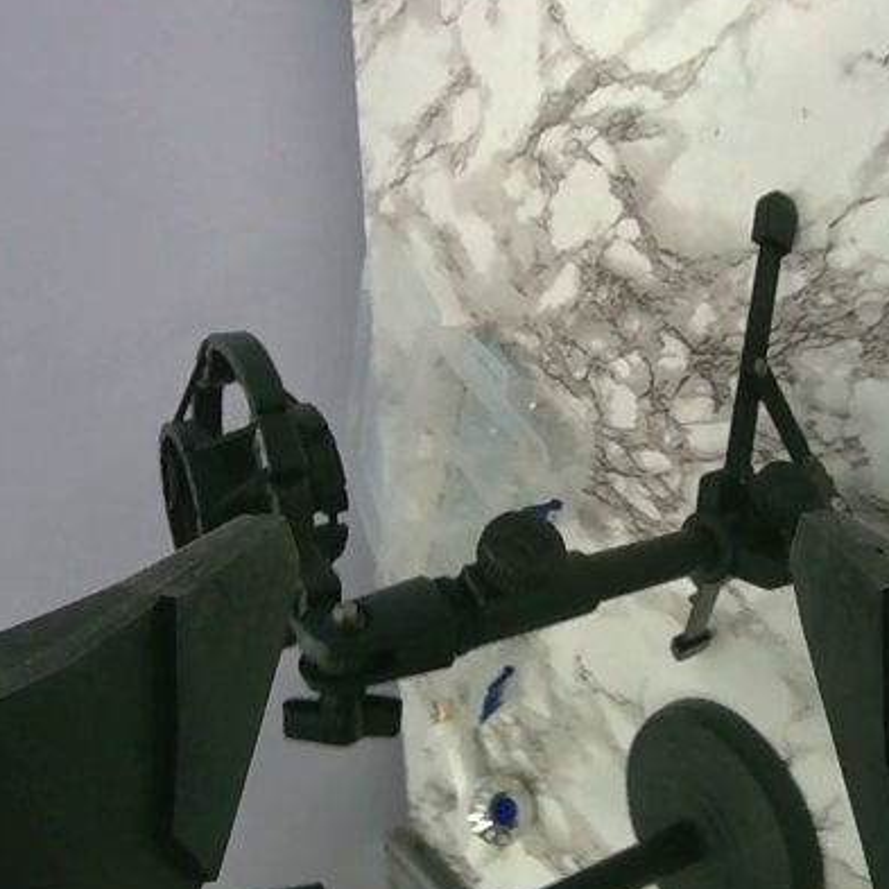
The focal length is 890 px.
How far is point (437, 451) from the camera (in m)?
0.51
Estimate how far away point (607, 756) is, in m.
0.46
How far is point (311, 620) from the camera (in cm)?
20.9
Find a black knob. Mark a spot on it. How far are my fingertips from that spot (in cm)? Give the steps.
Where the fingertips would meet: pixel (541, 536), depth ≈ 14.9 cm
Black knob: pixel (519, 548), depth ≈ 22.0 cm
Forward = object depth - fingertip depth = 22.0 - 14.9 = 7.1 cm
Right of the fingertips ≈ -0.9 cm
Down from the fingertips ≈ 1.2 cm
Total distance = √(forward² + right² + down²) = √(7.1² + (-0.9)² + 1.2²) = 7.3 cm
